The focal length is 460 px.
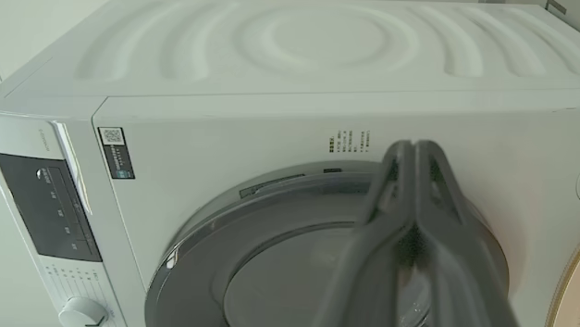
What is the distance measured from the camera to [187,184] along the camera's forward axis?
0.47 metres

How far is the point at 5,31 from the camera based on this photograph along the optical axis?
1.04 metres

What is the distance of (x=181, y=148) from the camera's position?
0.45 m

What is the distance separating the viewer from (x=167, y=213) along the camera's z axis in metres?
0.49

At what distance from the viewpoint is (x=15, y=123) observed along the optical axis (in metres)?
0.46

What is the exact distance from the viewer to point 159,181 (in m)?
0.47
